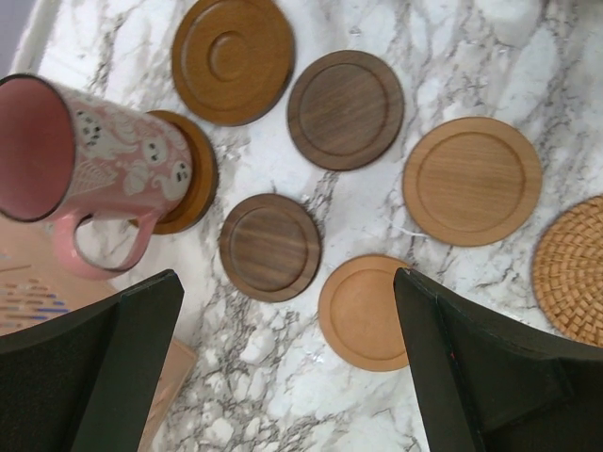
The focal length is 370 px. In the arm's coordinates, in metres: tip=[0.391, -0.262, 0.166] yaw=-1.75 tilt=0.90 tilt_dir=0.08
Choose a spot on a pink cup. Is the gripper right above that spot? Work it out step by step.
Pink cup: at (82, 157)
Spot straight below the gripper: (351, 252)
Offset right in the image ≈ -0.130 m
Offset up in the image ≈ 0.059 m
Image right, in the arm's axes = (cos(yaw), sin(yaw)) = (cos(-1.75), sin(-1.75)) = (-0.178, -0.984)
Image up, in the arm's axes = (-sin(yaw), cos(yaw)) = (0.984, -0.178)
Move = offset right × image right + offset up × image up = -0.130 × (-0.178, -0.984) + 0.059 × (0.984, -0.178) = (0.081, 0.117) m
Goal = tip + move = (0.391, -0.262) + (0.081, 0.117) = (0.472, -0.145) m
Length of the move = √(0.081² + 0.117²) = 0.142 m
Lined up (within 0.02 m)? 0.142 ≥ 0.02, so no
